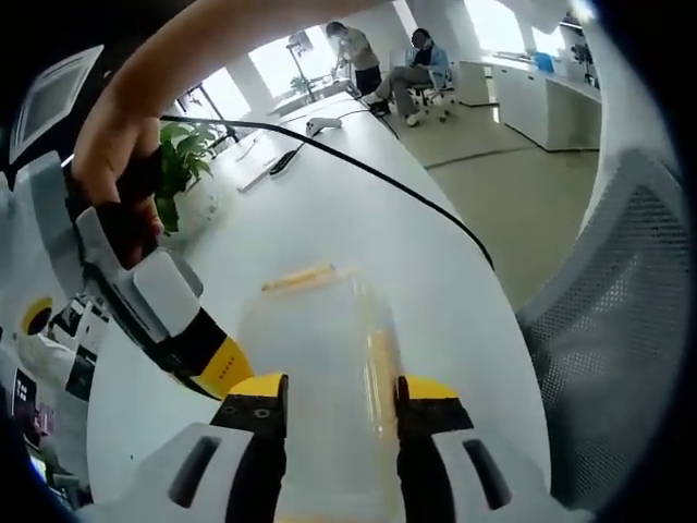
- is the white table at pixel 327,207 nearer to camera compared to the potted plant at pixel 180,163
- yes
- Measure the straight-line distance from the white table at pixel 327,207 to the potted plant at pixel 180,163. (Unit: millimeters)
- 401 millimeters
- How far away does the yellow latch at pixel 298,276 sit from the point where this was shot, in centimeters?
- 27.7 centimeters
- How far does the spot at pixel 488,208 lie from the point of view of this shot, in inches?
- 47.8 inches
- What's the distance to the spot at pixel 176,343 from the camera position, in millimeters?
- 73 millimeters
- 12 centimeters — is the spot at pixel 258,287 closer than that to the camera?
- no
